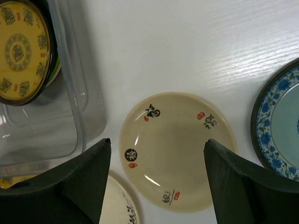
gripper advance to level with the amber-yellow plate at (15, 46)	0.20 m
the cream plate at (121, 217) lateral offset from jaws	left 0.06 m
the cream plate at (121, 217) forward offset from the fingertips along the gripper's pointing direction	0.01 m
